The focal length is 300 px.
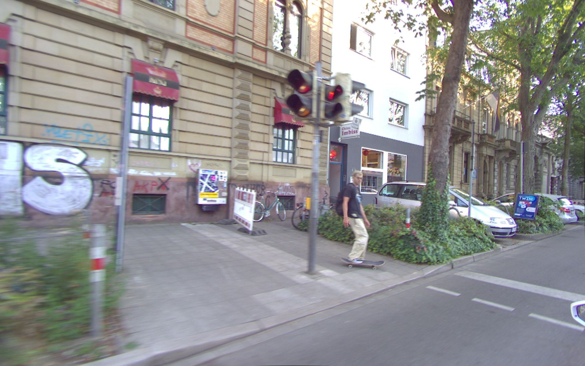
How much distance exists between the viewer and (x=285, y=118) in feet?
35.8

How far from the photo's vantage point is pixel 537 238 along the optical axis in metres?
10.3

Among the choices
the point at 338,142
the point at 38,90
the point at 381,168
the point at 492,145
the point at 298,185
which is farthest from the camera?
the point at 492,145

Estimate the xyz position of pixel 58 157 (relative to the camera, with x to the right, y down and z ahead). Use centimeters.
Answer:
(-567, -65, 721)

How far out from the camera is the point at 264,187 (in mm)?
10781

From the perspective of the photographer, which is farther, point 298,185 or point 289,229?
point 298,185

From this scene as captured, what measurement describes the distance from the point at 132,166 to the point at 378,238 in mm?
6670

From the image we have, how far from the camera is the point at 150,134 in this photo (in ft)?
28.2

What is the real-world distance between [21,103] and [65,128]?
35.7 inches

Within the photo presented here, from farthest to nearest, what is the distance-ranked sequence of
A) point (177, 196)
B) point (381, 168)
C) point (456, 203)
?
point (381, 168)
point (456, 203)
point (177, 196)

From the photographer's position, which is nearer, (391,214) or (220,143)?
(391,214)

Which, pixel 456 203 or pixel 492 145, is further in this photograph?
pixel 492 145

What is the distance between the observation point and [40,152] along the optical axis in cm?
698

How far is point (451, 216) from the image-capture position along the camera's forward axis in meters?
9.54

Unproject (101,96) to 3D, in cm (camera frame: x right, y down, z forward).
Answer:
(-498, -219, 770)

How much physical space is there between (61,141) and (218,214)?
14.6 ft

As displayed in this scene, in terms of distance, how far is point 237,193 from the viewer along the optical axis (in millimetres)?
9254

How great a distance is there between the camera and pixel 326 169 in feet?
42.6

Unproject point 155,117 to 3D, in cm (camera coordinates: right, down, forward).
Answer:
(-400, -187, 861)

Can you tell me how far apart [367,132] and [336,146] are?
66.4 inches

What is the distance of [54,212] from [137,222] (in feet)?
5.95

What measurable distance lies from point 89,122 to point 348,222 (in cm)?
684

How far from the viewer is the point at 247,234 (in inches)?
300
